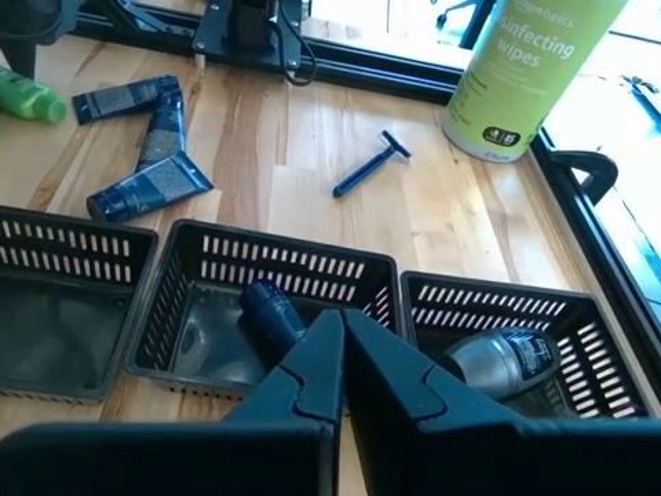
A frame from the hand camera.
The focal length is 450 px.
I need to know which of point column 657, row 397 and point column 143, row 438 is farther from the camera.

Point column 657, row 397 is the farther one.

Depth to point column 466, row 290, please.

Its depth is about 32.2 cm.

Tell me how far it is between point column 657, row 397 and point column 303, row 398.

Just about 40.2 cm.

Point column 292, row 31 and point column 294, row 318: which is further from the camera?

Point column 292, row 31 is deeper.

What is the distance between the camera and point column 321, row 143?

The camera is 47.1 cm from point column 321, row 143.

